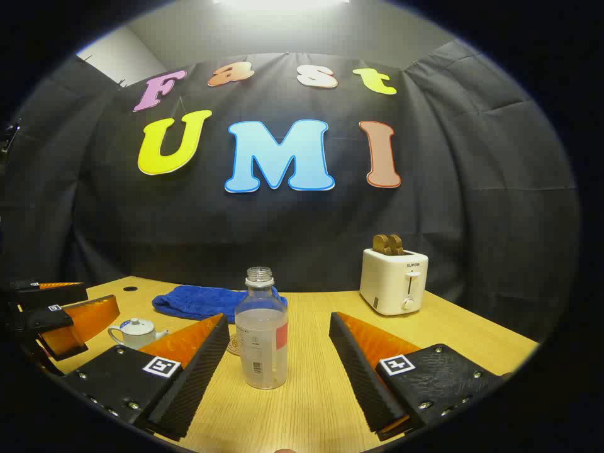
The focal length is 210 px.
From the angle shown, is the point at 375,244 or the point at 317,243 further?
the point at 317,243

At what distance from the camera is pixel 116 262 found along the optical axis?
0.605 metres

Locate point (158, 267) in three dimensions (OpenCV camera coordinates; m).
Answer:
(-0.559, 0.181, 0.627)

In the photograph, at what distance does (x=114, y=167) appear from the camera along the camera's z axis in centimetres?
62.4

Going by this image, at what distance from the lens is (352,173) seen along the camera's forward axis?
66.3 cm

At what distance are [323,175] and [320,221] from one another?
17.6 cm

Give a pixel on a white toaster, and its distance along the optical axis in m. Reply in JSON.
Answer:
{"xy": [392, 280], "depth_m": 0.397}

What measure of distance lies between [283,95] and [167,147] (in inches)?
21.86

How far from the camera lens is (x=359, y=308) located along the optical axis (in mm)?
474

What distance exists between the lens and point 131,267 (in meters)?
0.614

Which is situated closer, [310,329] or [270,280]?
[270,280]

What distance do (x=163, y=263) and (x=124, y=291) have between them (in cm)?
21.0

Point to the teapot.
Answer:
(135, 331)

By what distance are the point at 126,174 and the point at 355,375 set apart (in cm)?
105.1

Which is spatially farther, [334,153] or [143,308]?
[334,153]

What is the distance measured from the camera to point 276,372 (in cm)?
17.9

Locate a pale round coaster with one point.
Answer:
(234,345)

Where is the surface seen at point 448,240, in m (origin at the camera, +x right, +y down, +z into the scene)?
(0.596, 0.058, 0.655)

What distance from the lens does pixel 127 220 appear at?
616 millimetres

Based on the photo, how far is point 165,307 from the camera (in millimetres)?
392
